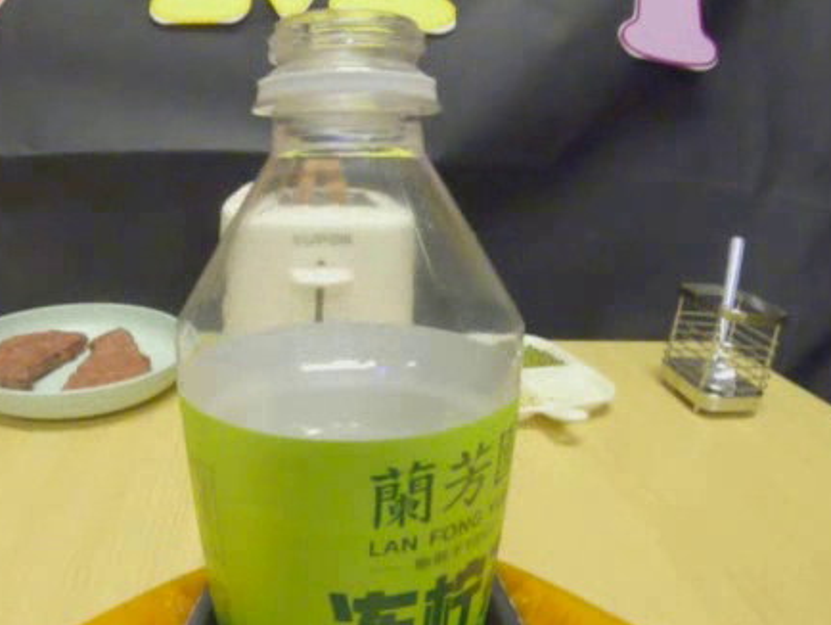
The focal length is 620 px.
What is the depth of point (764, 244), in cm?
69.4
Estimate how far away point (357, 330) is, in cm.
9.0
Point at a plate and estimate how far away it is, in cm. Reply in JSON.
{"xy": [44, 403], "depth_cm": 36.5}
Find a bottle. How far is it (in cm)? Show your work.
Location: (351, 332)
Opposite edges: (182, 408), (516, 408)
Size in pixels = 516 - 182 = 334 px
True size ≈ 5.3 cm
Distance = focal length · true size / size in pixels = 620 · 5.3 / 334 = 9.8 cm
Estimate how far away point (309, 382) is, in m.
0.088
